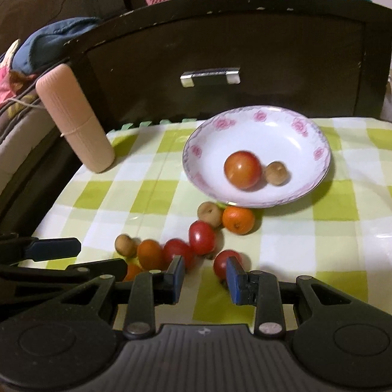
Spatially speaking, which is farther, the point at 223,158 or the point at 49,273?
the point at 223,158

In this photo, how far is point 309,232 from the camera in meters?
0.214

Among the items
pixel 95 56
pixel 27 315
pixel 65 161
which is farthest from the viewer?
pixel 65 161

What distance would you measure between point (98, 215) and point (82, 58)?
311 mm

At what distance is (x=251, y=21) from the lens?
23.1 centimetres

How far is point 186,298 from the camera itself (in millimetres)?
206

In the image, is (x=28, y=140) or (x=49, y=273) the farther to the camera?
(x=28, y=140)

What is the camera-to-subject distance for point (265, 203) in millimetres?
213

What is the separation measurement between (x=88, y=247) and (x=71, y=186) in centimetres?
14.7

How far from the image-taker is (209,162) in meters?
0.300

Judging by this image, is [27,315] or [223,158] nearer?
[27,315]

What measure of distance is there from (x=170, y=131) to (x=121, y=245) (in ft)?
0.749

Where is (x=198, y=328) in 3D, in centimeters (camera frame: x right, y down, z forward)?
(0.0, 3.7, 5.6)

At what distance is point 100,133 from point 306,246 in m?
0.330

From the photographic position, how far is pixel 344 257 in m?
0.184

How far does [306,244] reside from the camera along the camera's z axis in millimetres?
208

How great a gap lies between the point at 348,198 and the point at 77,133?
1.237 feet

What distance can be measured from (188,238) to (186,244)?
0.092 ft

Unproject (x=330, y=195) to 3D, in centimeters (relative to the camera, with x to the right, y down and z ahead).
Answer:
(15.8, -0.3, 23.2)

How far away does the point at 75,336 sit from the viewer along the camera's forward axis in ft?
0.151

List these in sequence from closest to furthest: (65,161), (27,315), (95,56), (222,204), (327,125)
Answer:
(27,315) → (222,204) → (327,125) → (95,56) → (65,161)

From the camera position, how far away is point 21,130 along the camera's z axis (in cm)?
29.2

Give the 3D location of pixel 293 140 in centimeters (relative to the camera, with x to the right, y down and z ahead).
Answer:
(13.5, -7.9, 28.9)
